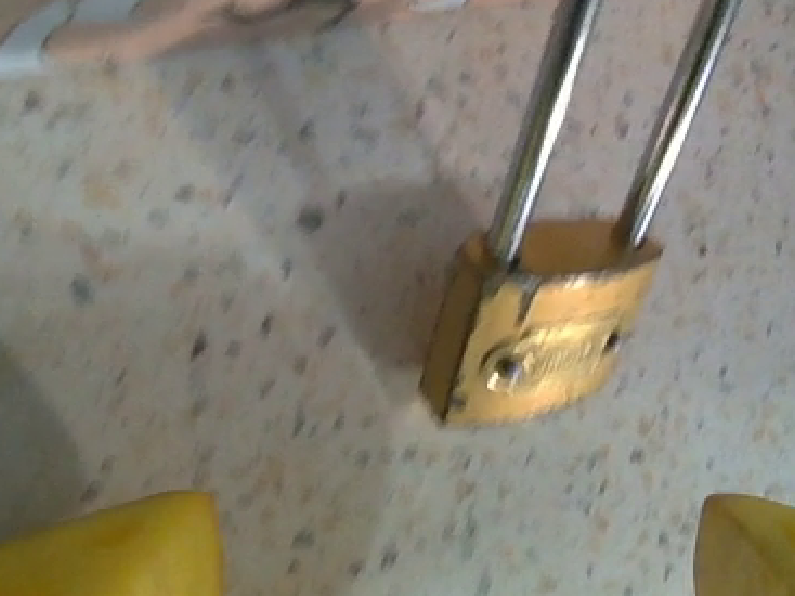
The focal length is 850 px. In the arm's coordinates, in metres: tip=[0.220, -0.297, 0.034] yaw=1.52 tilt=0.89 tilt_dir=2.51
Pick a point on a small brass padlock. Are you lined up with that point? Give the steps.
Small brass padlock: at (542, 330)
Spot straight below the gripper: (361, 522)
Error right in the image ≈ 0.015 m
Error up in the image ≈ 0.025 m
Image right, in the arm's axes = (cos(yaw), sin(yaw)) = (cos(1.52), sin(1.52)) = (0.051, 0.999)
Image up, in the arm's axes = (-sin(yaw), cos(yaw)) = (-0.999, 0.051)
Move = error right × image right + error up × image up = 0.015 × (0.051, 0.999) + 0.025 × (-0.999, 0.051) = (-0.024, 0.016) m
Target = tip + move = (0.220, -0.297) + (-0.024, 0.016) = (0.196, -0.281) m
Distance to move = √((-0.024)² + 0.016²) = 0.029 m
Lined up (within 0.02 m)? 0.029 ≥ 0.02, so no
